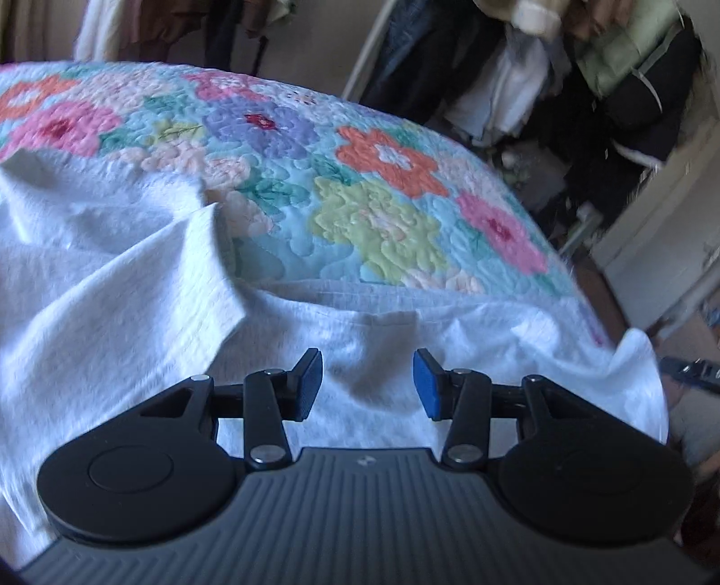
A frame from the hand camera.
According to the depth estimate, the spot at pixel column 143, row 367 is 14.6 cm from the camera.
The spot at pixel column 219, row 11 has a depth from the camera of 54.1 cm.
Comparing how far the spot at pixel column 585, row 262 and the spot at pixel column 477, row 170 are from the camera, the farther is the spot at pixel column 585, row 262.
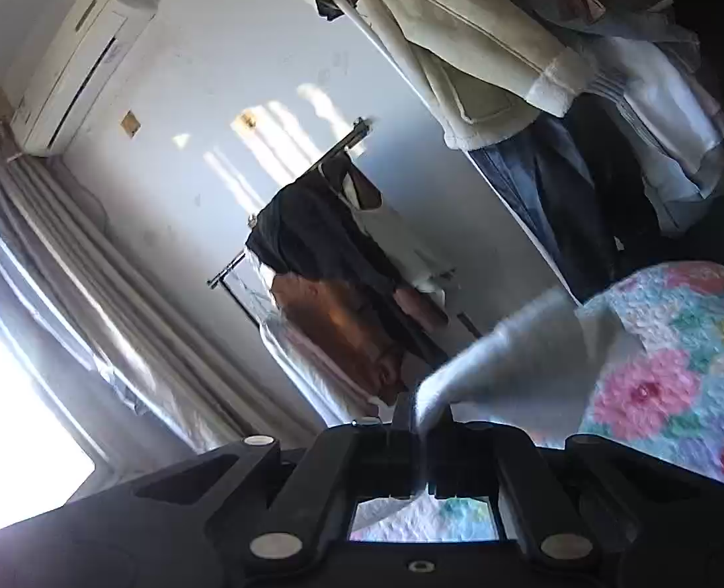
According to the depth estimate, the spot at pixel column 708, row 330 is 52.5 cm from the camera.
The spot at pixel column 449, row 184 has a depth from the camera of 139.6 cm.
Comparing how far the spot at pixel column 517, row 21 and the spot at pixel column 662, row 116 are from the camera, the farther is the spot at pixel column 662, row 116.
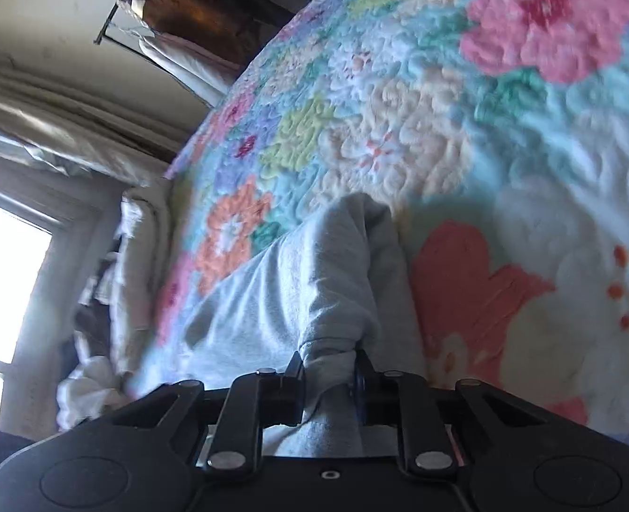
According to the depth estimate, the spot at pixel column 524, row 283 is 14.6 cm from the camera.
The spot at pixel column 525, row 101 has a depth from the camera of 17.8 cm.
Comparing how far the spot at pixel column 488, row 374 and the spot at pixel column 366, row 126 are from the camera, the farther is the spot at pixel column 366, row 126.
